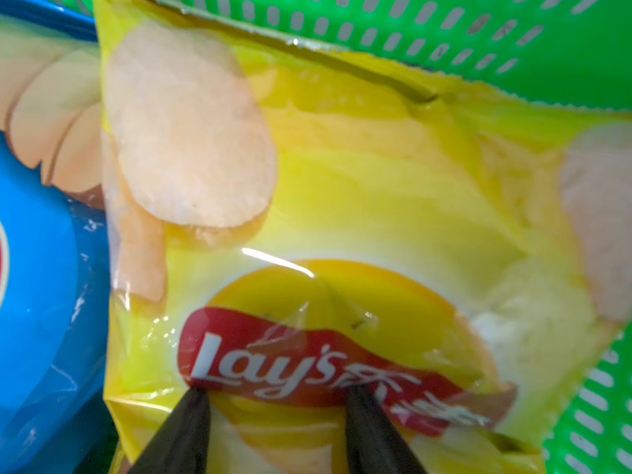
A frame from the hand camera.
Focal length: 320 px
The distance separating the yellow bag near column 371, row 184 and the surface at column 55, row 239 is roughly 0.086 m.
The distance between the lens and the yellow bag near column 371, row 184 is 0.072 m.
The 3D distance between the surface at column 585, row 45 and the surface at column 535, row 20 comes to 0.016 m.
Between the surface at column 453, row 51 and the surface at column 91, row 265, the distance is 0.119 m.
